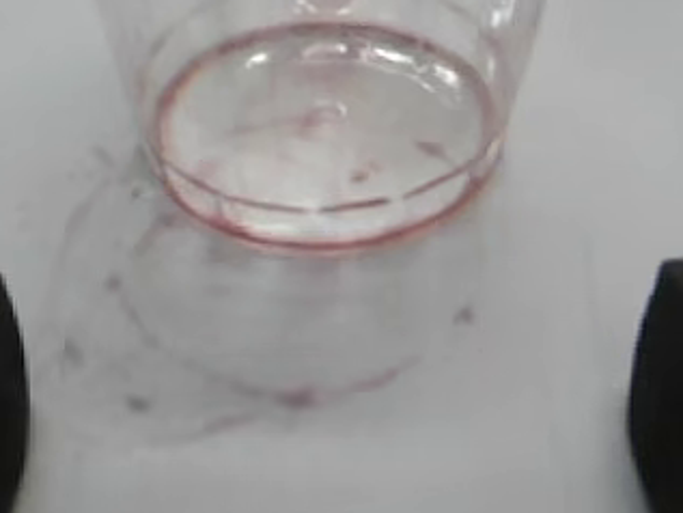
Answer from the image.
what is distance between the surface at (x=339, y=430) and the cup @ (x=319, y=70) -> ~6.1cm.
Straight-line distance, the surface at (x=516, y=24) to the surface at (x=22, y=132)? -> ~8.0cm.
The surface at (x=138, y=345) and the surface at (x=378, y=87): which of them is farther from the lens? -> The surface at (x=378, y=87).
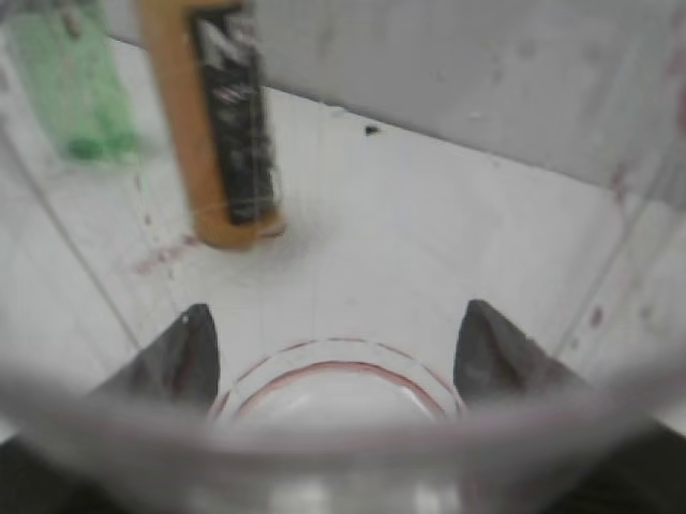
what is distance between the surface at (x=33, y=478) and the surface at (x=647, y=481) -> ~6.9cm.
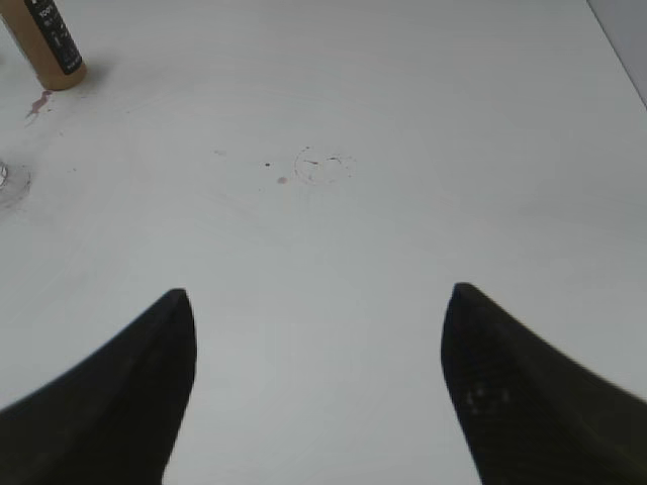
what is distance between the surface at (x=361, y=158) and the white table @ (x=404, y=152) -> ~4.0cm.
